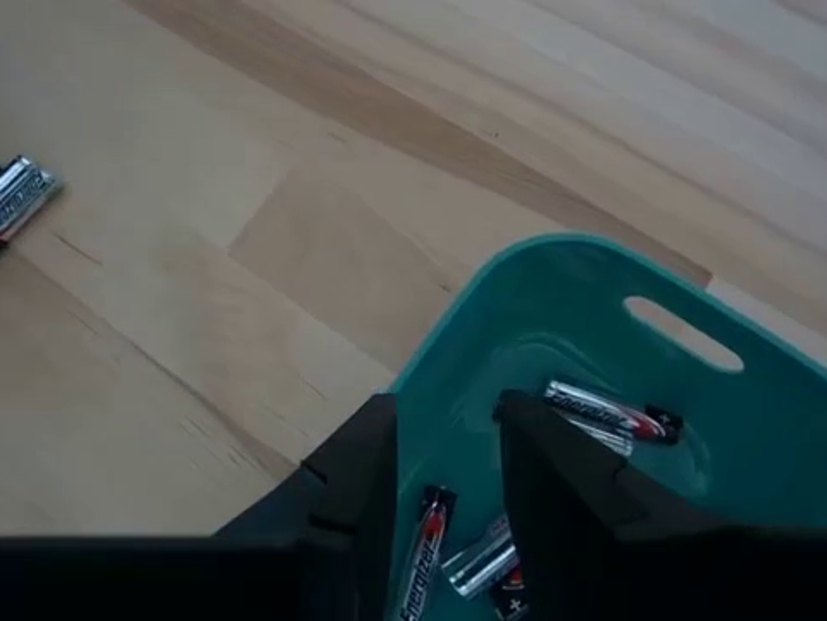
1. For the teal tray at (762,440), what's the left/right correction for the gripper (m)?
0.092 to the right
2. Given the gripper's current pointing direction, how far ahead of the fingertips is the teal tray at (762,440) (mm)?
34
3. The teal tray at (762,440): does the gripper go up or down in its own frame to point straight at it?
down
